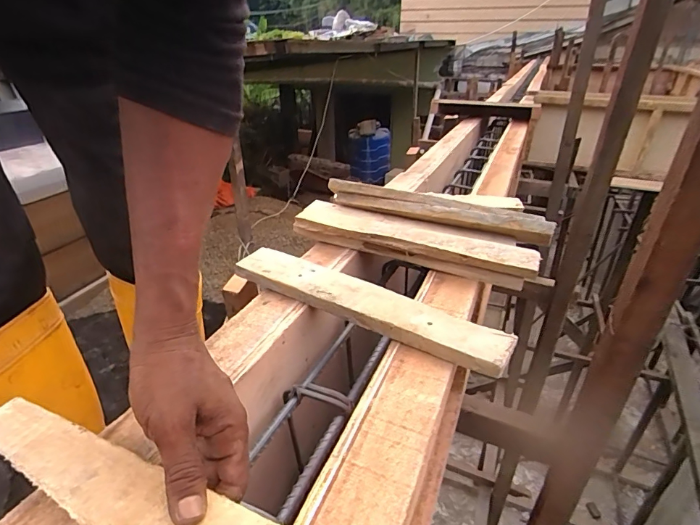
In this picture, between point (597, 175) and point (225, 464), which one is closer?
point (225, 464)

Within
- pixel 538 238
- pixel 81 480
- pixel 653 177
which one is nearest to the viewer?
pixel 81 480

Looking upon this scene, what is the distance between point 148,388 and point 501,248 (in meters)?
0.435

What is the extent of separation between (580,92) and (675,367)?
167.5 centimetres

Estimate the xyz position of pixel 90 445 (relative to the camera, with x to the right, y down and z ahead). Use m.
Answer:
(-0.186, 0.131, 0.290)

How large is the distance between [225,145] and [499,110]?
1.576m

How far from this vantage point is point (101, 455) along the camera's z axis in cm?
28.5

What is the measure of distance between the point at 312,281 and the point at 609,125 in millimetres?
854

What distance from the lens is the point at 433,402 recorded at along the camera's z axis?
0.353m

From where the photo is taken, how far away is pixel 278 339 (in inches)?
16.93

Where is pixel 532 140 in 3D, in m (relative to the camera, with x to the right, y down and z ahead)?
(0.988, -0.662, 2.193)

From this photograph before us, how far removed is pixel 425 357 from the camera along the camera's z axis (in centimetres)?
40.3

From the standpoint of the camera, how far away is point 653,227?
1.641 feet

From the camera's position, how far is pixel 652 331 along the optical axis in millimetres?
559

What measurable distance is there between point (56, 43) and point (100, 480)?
1.176 ft

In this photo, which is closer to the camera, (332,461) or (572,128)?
(332,461)

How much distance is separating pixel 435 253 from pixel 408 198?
144mm

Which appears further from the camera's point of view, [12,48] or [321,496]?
[12,48]

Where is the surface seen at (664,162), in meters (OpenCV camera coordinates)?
(1.241, -0.394, 1.598)

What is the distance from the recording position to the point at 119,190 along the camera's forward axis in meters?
0.411

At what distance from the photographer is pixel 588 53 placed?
1416 mm

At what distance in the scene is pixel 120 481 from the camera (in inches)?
10.58

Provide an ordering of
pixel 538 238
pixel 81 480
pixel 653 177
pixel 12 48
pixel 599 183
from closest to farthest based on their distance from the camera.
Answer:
pixel 81 480 < pixel 12 48 < pixel 538 238 < pixel 599 183 < pixel 653 177
